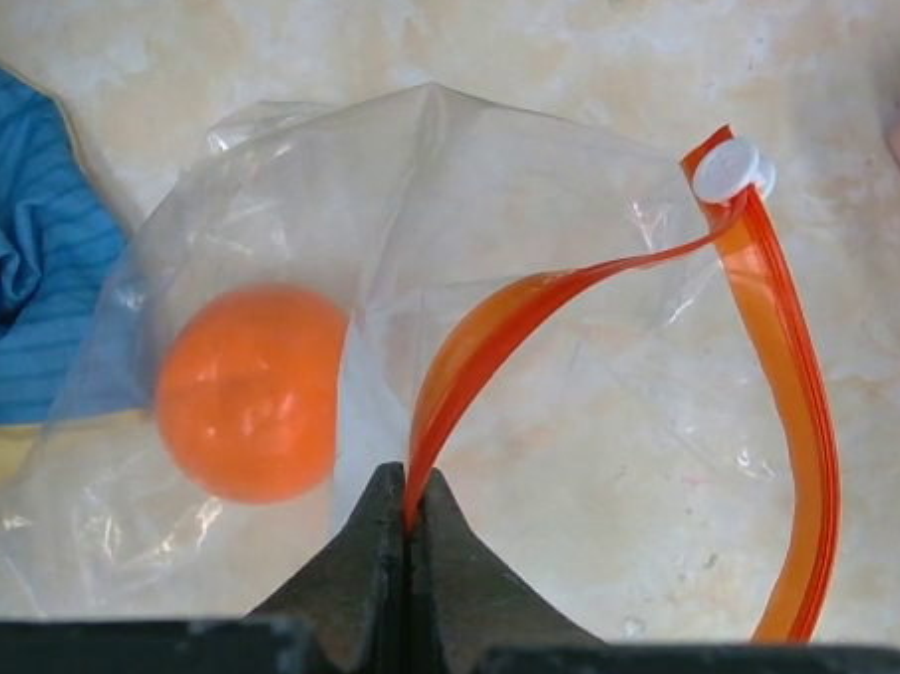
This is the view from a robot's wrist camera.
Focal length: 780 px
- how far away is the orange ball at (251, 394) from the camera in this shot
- Measured from the camera, the orange ball at (251, 394) is 28.3cm away.
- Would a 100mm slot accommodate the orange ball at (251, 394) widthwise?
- yes
